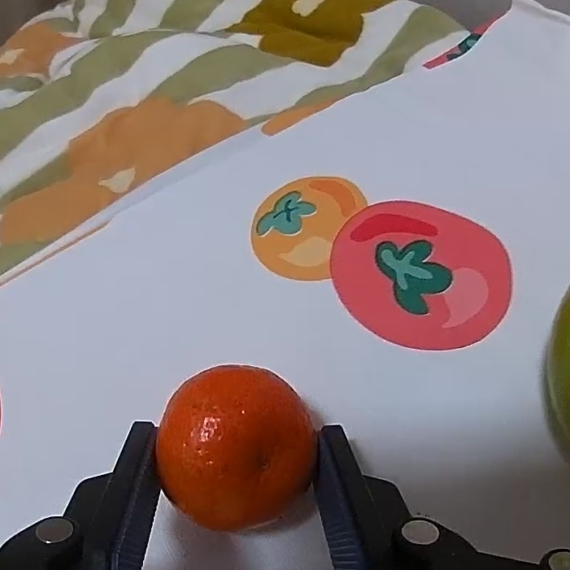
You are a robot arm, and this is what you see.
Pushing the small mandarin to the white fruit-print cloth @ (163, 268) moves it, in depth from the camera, farther
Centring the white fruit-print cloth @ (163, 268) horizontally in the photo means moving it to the right.
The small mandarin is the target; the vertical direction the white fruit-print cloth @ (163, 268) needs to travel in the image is down.
